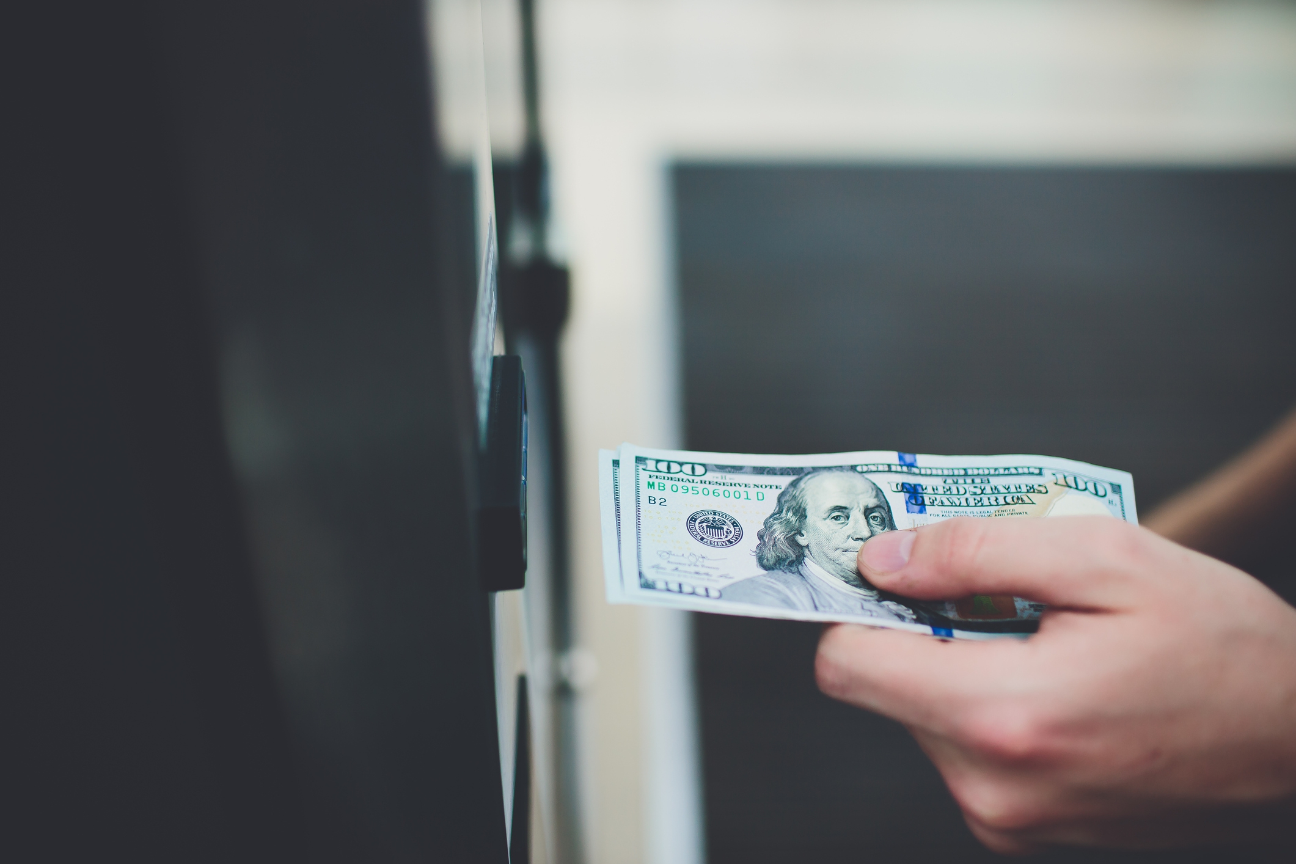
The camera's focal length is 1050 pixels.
From the spot at pixel (x=165, y=366), how far is the hundred dollar bill at (x=820, y=530)?
A: 67.5 in B: 32.6 in C: 15.8 in D: 7.6 in
D
From the spot at pixel (x=29, y=528), how far is the spot at pixel (x=223, y=418)?
A: 6.8 in B: 1.8 in C: 3.5 in D: 1.0 in
B
Give me the range from the camera to the hundred dollar bill at (x=820, y=530).
A: 12.4 in B: 24.3 in
A
Could you estimate how far the spot at pixel (x=165, y=366) is from the camera?
A: 7.2 in B: 1.5 in C: 3.3 in D: 15.7 in
A
Is the spot at pixel (x=29, y=528) more distant from the camera than 6 in?
A: No B: Yes
B
What distance is the spot at pixel (x=223, y=418) from the camera at?
A: 1.6 in B: 7.1 in C: 3.4 in
B
Tell me the distance from the viewpoint to the spot at pixel (x=53, y=436).
A: 12.6 in B: 7.5 in C: 21.3 in D: 4.4 in
B
